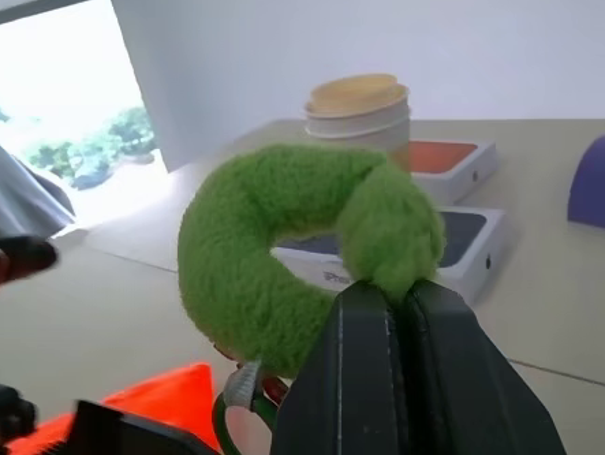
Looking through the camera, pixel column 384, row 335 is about 7.2 cm away.
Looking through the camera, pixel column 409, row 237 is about 9.5 cm away.
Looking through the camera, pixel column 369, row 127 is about 36.5 cm away.
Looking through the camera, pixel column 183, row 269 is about 11.4 cm away.
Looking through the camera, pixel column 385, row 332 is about 7.3 cm away.
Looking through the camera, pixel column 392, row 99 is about 37.0 cm away.
